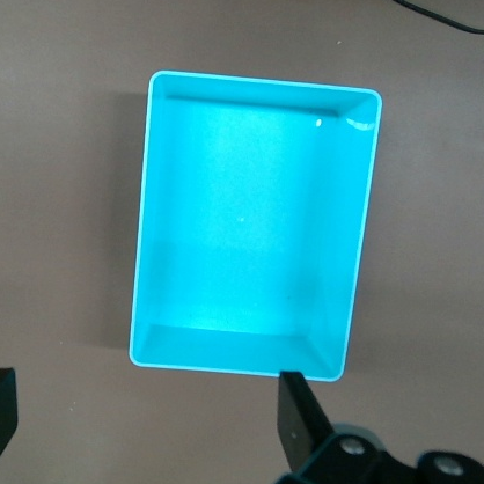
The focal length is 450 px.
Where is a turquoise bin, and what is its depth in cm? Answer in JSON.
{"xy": [259, 165], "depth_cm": 56.7}
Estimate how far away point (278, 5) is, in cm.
54.3
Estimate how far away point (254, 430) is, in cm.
61.4
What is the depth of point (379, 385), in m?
0.604
